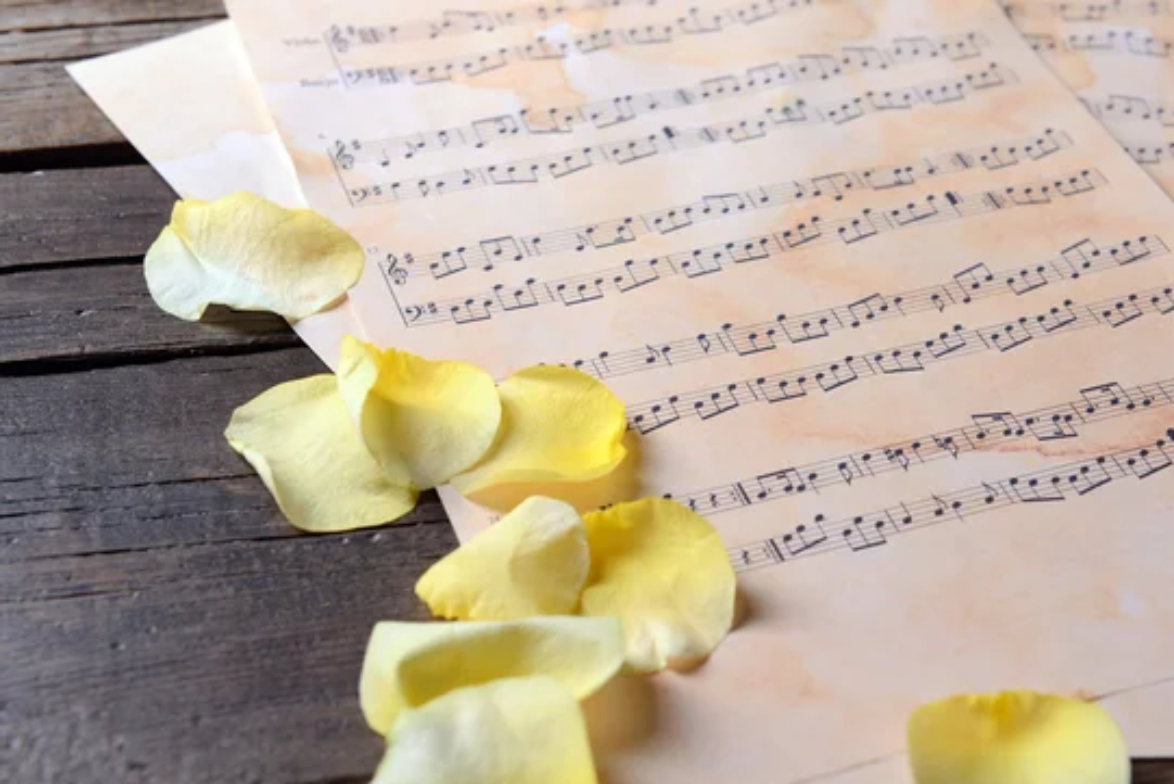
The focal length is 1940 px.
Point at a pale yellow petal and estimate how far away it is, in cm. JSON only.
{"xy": [482, 659], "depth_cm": 38.0}
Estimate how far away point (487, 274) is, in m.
0.463
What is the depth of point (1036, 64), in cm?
53.7
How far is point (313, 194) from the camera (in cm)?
47.7
